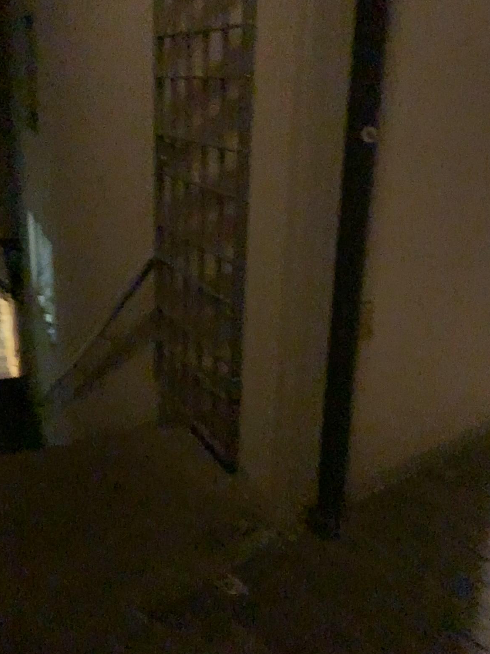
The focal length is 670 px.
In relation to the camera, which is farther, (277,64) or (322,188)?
(277,64)

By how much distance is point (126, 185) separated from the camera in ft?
13.1

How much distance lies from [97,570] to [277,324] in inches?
35.4

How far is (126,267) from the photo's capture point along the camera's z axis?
4.17 metres

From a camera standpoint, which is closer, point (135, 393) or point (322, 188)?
point (322, 188)

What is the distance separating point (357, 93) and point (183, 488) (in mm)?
1459

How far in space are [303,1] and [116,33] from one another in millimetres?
2474

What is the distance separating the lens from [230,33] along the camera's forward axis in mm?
2250

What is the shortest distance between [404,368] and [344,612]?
801 mm

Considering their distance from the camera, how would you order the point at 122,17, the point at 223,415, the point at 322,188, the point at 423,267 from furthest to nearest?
the point at 122,17, the point at 223,415, the point at 423,267, the point at 322,188

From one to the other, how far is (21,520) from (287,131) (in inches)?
57.9

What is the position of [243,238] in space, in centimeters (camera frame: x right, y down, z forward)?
(-1, -30, 229)

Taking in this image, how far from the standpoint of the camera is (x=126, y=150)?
3919 mm

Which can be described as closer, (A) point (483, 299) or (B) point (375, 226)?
(B) point (375, 226)

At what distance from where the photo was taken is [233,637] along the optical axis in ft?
5.81

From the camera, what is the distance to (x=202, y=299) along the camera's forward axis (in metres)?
2.79

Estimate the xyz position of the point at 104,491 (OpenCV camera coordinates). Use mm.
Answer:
(-488, 569, 2356)

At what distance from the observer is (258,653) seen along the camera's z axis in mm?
1723

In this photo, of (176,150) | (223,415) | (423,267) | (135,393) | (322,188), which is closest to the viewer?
(322,188)

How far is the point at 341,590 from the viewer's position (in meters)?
1.95

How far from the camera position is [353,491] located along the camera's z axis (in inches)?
91.5

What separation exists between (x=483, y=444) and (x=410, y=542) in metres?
0.74

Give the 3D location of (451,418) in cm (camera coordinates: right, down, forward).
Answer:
(79, 35, 257)
